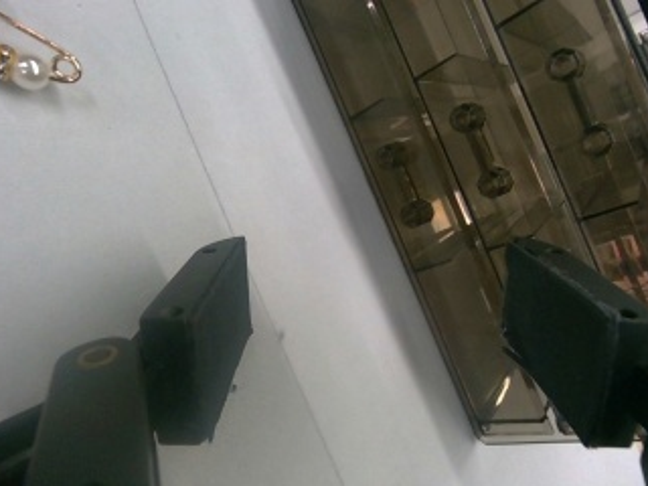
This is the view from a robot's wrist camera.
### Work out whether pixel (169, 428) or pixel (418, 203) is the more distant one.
Pixel (418, 203).

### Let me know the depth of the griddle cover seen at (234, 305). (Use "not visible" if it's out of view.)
not visible

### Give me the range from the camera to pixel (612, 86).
12.9 centimetres.

